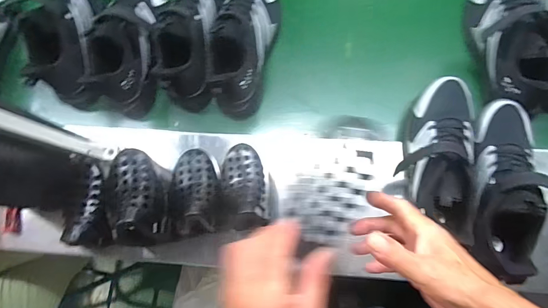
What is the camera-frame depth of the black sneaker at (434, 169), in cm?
53.8
